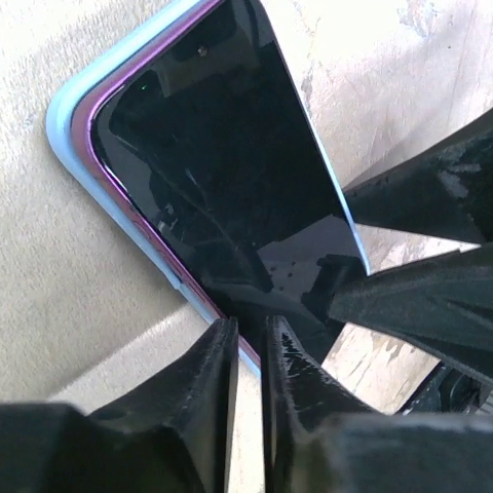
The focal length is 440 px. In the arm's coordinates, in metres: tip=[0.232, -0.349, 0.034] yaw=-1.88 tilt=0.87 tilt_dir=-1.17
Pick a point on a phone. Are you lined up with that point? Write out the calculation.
Phone: at (185, 139)
Spot straight below the gripper: (206, 300)
Error right in the picture: about -0.019 m
Error up in the picture: about 0.061 m
Picture right, in the arm's axes = (cos(yaw), sin(yaw)) = (cos(-1.88), sin(-1.88)) = (-0.304, -0.953)
Picture up, in the arm's axes = (-sin(yaw), cos(yaw)) = (0.953, -0.304)
Move = error right * picture right + error up * picture up = -0.019 * (-0.304, -0.953) + 0.061 * (0.953, -0.304) = (0.064, 0.000) m
New position = tip + move = (0.232, -0.349) + (0.064, 0.000) = (0.296, -0.349) m
Length of the move = sqrt(0.064^2 + 0.000^2) = 0.064 m
Lined up (within 0.02 m)? 0.064 >= 0.02, so no
